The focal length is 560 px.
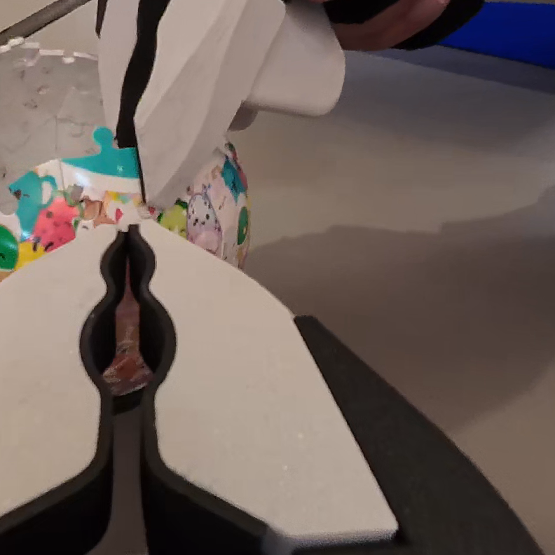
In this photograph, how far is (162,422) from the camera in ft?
0.245

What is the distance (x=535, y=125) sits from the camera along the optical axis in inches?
15.25

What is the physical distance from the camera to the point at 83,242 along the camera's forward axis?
109 mm

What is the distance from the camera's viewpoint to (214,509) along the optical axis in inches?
2.61

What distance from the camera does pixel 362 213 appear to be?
319 mm

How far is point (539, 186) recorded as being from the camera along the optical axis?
0.350 meters

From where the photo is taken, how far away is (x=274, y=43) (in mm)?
145

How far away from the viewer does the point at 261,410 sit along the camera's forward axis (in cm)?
8.0
